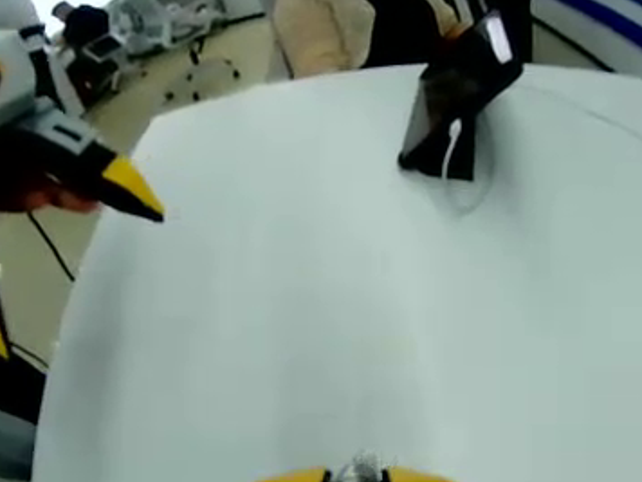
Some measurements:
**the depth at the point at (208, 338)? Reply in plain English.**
I'd say 261 mm.

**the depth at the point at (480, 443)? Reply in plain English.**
I'd say 180 mm.

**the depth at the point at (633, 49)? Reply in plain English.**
I'd say 1650 mm.

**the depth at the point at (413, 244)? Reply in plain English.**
I'd say 285 mm.

